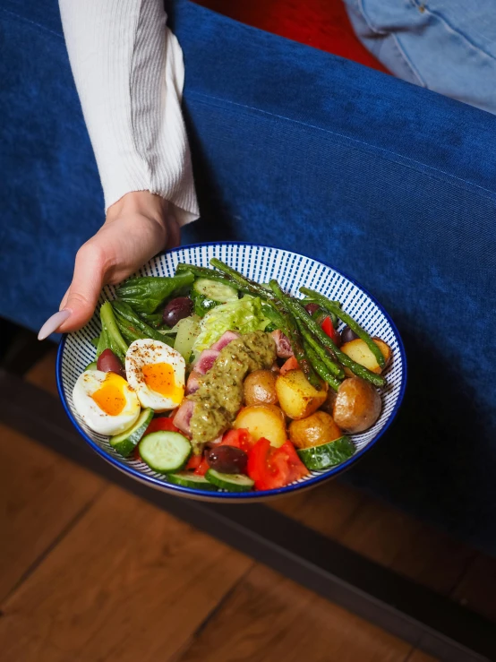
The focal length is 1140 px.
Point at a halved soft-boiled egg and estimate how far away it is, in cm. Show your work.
Location: (156, 373)
Endpoints: (140, 339), (173, 408)
Size in pixels = √((173 - 140)² + (408 - 339)²) = 76 px
Actual size ≈ 5.3 cm
Depth = focal length · actual size / size in pixels = 1140 · 5.3 / 76 = 79.5 cm
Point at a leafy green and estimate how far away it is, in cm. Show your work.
Location: (151, 290)
Endpoints: (121, 299), (193, 279)
Size in pixels = √((193 - 121)² + (299 - 279)²) = 75 px
Actual size ≈ 5.6 cm
Depth = focal length · actual size / size in pixels = 1140 · 5.6 / 75 = 85.1 cm
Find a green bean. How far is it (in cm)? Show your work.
Location: (295, 338)
Endpoints: (271, 280), (318, 390)
Size in pixels = √((318 - 271)² + (390 - 280)²) = 120 px
Actual size ≈ 8.3 cm
Depth = focal length · actual size / size in pixels = 1140 · 8.3 / 120 = 78.8 cm
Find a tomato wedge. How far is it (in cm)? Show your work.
Location: (274, 465)
Endpoints: (248, 462), (307, 469)
Size in pixels = √((307 - 248)² + (469 - 462)²) = 59 px
Actual size ≈ 3.9 cm
Depth = focal length · actual size / size in pixels = 1140 · 3.9 / 59 = 75.4 cm
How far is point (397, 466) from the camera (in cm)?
104.7
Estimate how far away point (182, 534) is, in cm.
116.1
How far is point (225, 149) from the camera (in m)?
0.941
